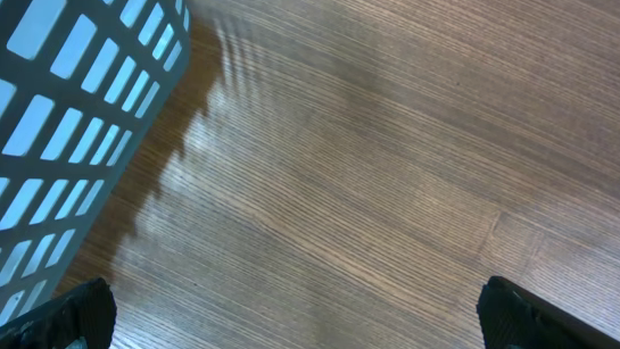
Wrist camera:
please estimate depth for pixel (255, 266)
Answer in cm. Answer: 28.0 cm
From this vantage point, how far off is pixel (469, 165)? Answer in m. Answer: 0.290 m
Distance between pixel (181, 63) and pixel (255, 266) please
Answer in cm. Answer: 16.2 cm
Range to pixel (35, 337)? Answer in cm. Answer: 6.7 cm
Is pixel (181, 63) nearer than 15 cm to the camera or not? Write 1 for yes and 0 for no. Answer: 0
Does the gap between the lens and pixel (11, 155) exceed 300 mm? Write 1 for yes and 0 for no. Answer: 0
